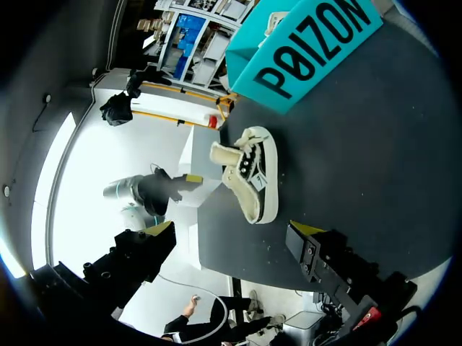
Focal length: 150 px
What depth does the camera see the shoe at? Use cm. Approx. 33.2 centimeters.
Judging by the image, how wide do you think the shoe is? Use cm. Approx. 12.9 centimeters.
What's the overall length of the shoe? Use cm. Approx. 21.2 centimeters.
